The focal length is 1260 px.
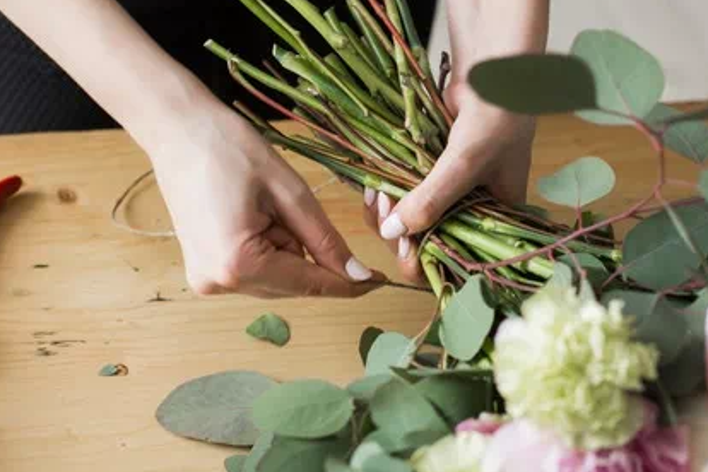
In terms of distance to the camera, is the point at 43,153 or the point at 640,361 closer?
the point at 640,361

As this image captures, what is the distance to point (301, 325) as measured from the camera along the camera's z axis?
40.1 inches

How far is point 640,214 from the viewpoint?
90 cm

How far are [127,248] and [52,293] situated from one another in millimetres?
73

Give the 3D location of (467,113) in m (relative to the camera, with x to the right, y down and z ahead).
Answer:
(0.09, -0.09, 0.94)

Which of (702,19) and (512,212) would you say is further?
(702,19)

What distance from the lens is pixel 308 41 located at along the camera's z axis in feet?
4.16

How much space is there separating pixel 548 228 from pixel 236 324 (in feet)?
0.85

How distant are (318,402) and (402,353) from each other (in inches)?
3.9

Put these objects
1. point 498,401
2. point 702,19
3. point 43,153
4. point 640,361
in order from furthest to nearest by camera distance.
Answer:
point 702,19, point 43,153, point 498,401, point 640,361

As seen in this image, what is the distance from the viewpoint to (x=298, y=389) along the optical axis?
0.76 meters

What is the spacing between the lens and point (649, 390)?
66 cm

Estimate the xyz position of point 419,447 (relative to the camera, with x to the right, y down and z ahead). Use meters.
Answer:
(0.04, 0.12, 0.71)

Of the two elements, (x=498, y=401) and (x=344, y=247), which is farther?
(x=344, y=247)

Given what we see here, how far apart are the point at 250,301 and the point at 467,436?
1.24 feet

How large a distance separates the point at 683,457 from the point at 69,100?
2.88 ft

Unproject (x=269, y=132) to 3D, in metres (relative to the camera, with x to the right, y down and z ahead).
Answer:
(-0.07, -0.09, 1.07)

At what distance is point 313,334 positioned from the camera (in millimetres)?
1011

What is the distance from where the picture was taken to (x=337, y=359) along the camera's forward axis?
3.26 feet

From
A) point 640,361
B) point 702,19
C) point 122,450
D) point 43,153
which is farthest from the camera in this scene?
point 702,19

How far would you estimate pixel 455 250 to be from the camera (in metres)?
0.95

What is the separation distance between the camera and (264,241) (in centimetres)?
93

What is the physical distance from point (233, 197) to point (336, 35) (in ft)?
0.64
